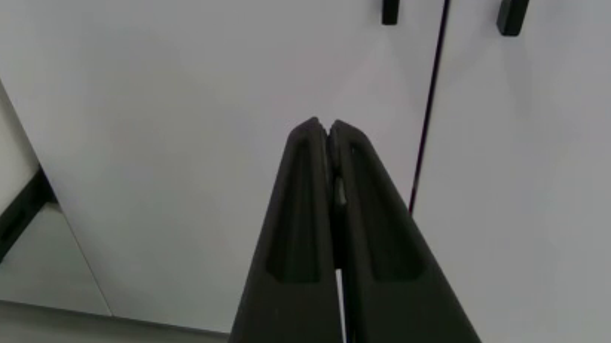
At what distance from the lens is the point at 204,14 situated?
363 mm

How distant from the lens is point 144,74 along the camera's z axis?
1.337ft

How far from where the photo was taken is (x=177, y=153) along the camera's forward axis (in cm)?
46.4

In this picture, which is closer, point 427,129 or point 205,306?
point 427,129

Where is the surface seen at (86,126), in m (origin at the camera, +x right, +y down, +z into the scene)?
(-0.210, -0.043, 0.458)

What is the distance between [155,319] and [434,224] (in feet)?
1.40

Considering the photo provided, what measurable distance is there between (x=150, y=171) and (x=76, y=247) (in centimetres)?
19.3

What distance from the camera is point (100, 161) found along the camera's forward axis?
48.7 cm

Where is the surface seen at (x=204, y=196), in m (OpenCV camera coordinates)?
(-0.105, 0.026, 0.501)

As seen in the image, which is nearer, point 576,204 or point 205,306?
point 576,204

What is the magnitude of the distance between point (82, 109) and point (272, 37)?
0.20m

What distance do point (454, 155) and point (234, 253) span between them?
0.885 feet

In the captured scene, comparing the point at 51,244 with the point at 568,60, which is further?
the point at 51,244

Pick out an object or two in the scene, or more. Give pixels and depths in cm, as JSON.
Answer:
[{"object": "white cabinet doors", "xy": [192, 58], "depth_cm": 39.1}]

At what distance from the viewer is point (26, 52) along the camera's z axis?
41.0 cm

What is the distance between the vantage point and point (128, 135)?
0.46m

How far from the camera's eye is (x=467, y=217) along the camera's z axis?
0.47 meters

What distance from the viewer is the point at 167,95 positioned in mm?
420
